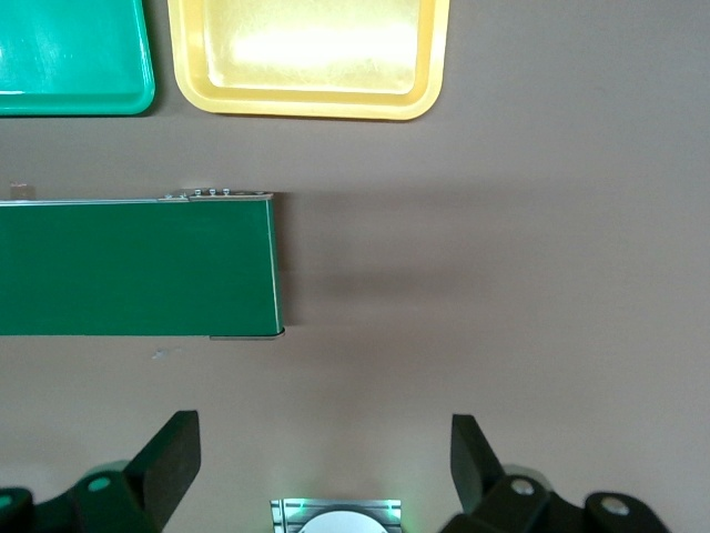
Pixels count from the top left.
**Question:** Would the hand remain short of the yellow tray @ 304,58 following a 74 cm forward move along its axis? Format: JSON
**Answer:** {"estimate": false}

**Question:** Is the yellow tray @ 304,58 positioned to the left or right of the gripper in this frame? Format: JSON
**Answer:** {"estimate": "left"}

